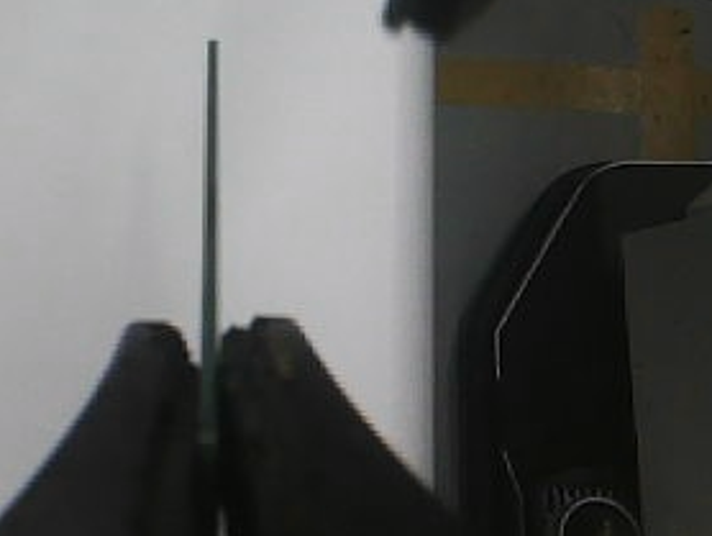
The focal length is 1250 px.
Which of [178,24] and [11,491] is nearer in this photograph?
[11,491]

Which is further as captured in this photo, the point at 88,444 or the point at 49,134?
the point at 49,134

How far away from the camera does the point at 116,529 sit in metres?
0.083

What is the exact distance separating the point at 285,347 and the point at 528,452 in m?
0.757

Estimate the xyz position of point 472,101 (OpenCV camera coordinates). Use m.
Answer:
(0.096, -0.138, 1.050)

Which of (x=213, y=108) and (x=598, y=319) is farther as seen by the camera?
(x=598, y=319)

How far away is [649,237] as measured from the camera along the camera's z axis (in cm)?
81.1

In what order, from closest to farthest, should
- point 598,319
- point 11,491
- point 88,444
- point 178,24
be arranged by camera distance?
point 88,444
point 11,491
point 178,24
point 598,319

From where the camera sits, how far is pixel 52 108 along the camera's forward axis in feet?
0.897

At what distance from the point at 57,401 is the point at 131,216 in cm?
4.2

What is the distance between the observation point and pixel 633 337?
2.686 ft

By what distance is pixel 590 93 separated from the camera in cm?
105.6

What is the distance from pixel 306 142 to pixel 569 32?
834mm

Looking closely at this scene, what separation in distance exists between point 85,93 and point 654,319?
0.575 metres

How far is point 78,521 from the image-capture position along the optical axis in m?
0.084

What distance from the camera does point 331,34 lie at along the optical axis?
0.917 feet

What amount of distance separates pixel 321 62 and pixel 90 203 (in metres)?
0.060

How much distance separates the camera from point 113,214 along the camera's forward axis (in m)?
0.269

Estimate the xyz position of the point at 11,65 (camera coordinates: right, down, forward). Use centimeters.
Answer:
(-7.8, -4.5, 27.5)

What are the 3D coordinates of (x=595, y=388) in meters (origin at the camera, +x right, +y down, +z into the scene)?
(0.153, 0.076, 0.858)

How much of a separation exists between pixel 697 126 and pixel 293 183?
837 millimetres

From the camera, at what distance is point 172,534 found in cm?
9.1

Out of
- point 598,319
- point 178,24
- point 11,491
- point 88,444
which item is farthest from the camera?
point 598,319
